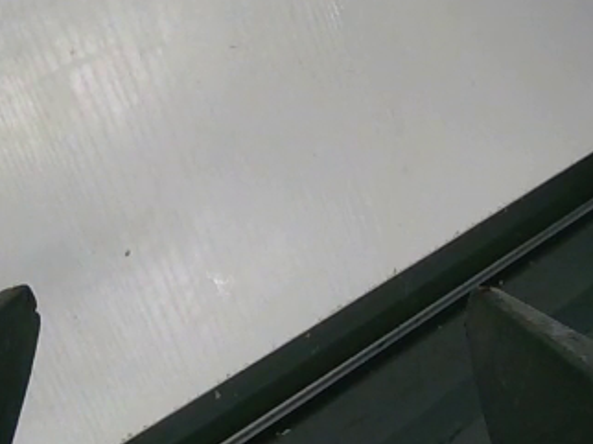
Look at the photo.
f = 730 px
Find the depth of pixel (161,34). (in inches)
About 11.3 in.
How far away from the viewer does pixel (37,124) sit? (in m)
About 0.267 m.
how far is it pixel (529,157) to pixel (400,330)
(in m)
About 0.124 m.
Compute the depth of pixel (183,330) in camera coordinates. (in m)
About 0.308 m.
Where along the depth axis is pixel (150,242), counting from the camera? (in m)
About 0.296 m.
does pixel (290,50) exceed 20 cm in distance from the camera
Yes.
